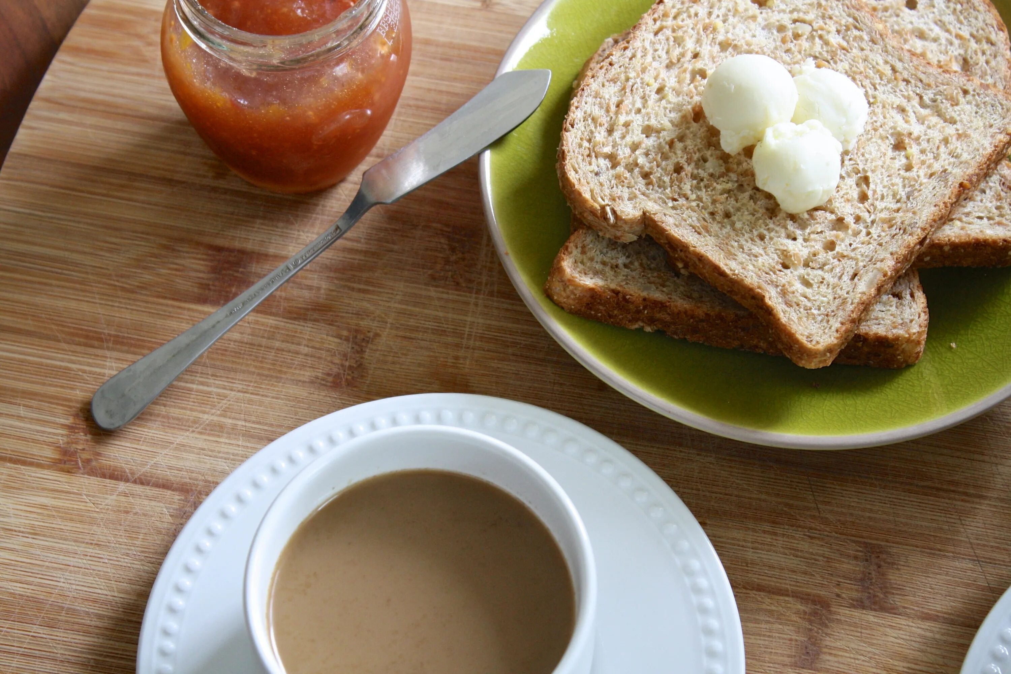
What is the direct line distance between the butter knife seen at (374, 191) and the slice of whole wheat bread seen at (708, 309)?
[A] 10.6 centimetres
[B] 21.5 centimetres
[A] 10.6 centimetres
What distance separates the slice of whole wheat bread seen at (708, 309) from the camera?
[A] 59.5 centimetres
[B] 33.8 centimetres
[B] 33.8 centimetres
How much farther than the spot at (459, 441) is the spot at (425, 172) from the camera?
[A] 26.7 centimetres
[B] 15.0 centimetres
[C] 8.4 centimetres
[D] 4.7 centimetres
[C] 8.4 centimetres
